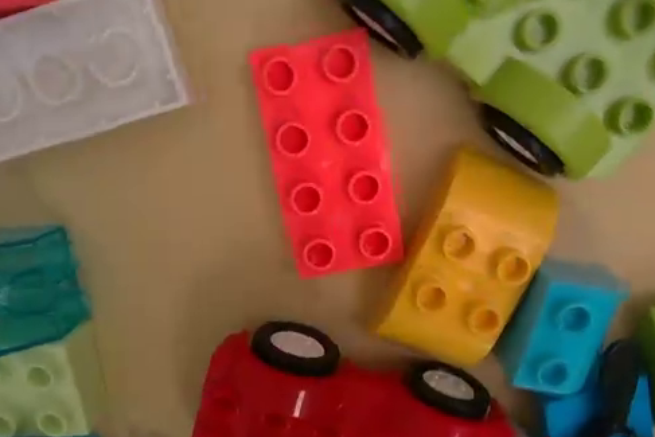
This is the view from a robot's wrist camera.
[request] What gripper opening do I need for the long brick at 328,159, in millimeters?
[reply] 33 millimeters
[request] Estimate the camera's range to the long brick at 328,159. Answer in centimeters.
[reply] 14.4 centimeters
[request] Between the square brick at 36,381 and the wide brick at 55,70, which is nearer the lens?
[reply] the wide brick
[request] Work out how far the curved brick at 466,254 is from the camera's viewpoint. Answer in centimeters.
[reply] 14.2 centimeters
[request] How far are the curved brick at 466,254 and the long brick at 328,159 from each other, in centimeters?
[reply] 4.5 centimeters
